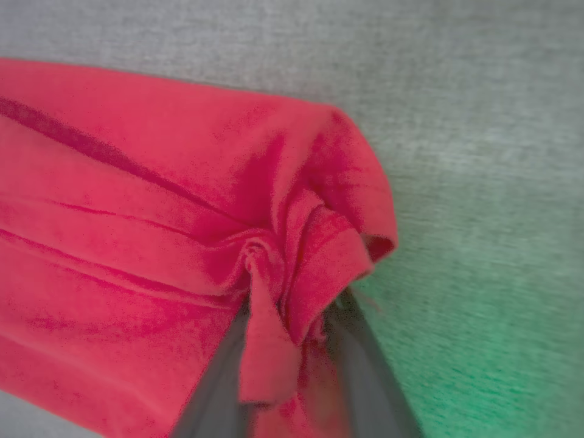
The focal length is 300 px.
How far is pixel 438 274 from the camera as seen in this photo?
3.00 inches

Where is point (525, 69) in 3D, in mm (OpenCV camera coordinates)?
(54, -35, 66)

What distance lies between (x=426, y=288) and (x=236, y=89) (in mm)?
75

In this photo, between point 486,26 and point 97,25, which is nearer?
point 486,26

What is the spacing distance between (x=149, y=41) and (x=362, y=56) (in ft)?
0.217

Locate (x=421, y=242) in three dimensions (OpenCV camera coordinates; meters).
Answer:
(0.033, 0.006, 0.076)

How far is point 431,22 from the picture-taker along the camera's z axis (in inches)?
2.78

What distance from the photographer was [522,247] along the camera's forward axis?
0.228ft

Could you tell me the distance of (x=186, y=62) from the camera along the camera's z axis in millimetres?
88

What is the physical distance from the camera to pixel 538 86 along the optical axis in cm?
6.6

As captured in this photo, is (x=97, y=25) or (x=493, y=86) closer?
(x=493, y=86)

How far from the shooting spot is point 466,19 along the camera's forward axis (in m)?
0.068

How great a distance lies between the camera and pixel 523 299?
71 millimetres

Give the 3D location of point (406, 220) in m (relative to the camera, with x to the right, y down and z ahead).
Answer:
(0.029, 0.000, 0.076)

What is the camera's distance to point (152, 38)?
3.62 inches

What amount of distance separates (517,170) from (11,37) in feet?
0.580

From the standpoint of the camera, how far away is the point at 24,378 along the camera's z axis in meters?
0.124

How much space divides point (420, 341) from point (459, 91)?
6.6cm

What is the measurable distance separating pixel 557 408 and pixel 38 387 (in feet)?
0.599

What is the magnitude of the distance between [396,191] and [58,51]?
125 millimetres
